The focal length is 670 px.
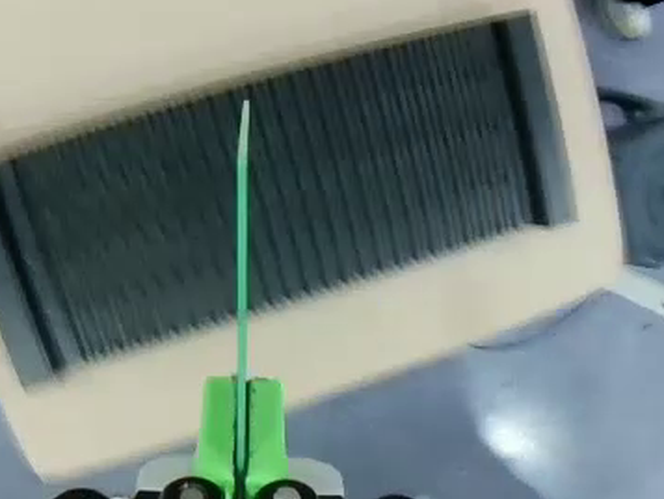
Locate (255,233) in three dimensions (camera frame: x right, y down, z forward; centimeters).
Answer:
(-5.9, -1.2, 51.4)

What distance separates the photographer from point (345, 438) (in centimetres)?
160.4

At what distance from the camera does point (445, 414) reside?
1656 mm

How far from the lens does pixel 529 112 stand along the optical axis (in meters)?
0.524

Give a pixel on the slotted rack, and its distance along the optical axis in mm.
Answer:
[415, 185], 538 mm

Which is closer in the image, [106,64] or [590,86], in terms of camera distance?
[106,64]

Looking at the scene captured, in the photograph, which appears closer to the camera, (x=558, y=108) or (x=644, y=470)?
(x=558, y=108)

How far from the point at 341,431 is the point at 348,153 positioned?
1196 millimetres

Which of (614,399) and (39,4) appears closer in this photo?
(39,4)

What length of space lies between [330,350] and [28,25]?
36.7 centimetres

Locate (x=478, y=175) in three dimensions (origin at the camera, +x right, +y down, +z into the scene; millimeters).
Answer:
(124, -61, 549)

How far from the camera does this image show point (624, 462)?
1.858 metres

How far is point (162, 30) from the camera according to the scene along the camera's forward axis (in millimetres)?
485

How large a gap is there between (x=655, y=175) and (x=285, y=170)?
94.7 centimetres

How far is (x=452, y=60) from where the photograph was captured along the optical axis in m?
0.524

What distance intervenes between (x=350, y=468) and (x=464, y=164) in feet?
4.103

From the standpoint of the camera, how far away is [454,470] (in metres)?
1.704

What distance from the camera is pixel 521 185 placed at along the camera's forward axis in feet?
1.825
